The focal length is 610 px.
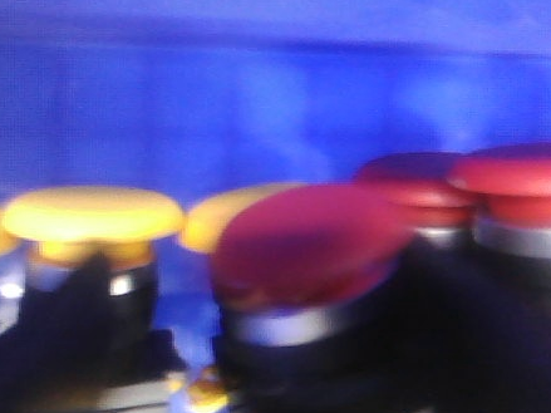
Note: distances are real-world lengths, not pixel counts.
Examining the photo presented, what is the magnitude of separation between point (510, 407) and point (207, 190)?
0.096 m

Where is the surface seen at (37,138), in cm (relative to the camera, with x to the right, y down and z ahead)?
(-5.8, -1.6, 14.7)

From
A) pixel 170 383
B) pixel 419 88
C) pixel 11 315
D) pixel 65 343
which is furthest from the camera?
pixel 419 88

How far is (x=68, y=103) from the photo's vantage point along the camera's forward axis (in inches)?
5.79

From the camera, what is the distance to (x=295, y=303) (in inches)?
3.73

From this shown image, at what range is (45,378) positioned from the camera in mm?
82

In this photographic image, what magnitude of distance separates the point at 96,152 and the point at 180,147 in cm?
2.1

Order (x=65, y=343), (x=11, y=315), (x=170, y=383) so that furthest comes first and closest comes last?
1. (x=11, y=315)
2. (x=170, y=383)
3. (x=65, y=343)

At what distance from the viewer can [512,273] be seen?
0.386ft

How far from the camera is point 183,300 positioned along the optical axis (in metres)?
0.159

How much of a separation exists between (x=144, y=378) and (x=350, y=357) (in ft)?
0.125

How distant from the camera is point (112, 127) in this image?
15.0cm

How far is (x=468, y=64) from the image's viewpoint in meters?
0.163

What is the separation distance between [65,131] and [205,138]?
3.4 cm

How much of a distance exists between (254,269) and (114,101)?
0.072 metres

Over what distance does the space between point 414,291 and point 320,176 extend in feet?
0.216

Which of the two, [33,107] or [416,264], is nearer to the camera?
[416,264]

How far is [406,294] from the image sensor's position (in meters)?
0.105

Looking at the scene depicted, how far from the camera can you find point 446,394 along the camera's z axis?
95 mm

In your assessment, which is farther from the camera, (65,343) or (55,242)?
(55,242)

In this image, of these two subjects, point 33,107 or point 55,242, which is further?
point 33,107

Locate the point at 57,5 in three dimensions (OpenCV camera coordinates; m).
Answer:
(-0.041, -0.038, 0.113)

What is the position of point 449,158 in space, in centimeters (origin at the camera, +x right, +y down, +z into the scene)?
(4.0, -1.1, 14.4)
